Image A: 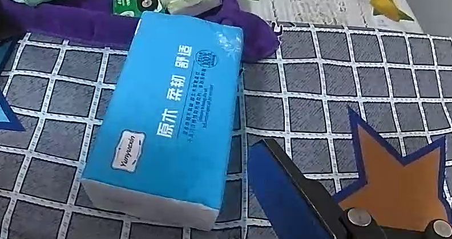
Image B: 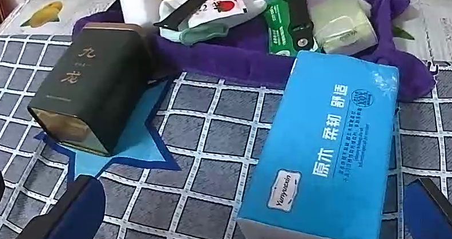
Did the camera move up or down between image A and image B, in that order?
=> Up
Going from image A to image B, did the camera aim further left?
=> Yes
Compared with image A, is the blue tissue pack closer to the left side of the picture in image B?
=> No
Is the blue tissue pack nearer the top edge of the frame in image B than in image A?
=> No
